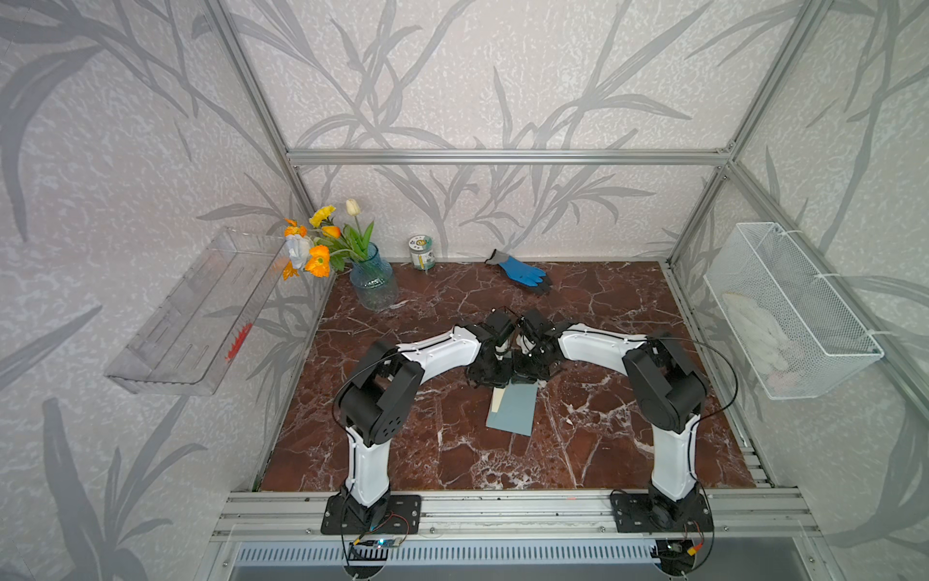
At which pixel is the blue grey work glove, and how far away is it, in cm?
(516, 270), 117.6 cm
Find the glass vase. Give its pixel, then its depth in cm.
(372, 279), 101.8 cm
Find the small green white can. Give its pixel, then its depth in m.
(422, 255), 1.158 m
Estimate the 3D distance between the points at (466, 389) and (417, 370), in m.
0.455
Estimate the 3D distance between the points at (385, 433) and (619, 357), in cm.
37.2
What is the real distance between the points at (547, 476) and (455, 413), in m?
0.263
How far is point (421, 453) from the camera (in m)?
0.835
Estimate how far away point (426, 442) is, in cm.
85.2
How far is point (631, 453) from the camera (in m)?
0.836
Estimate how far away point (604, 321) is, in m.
1.075
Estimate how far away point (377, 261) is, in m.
0.994
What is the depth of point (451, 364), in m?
0.614
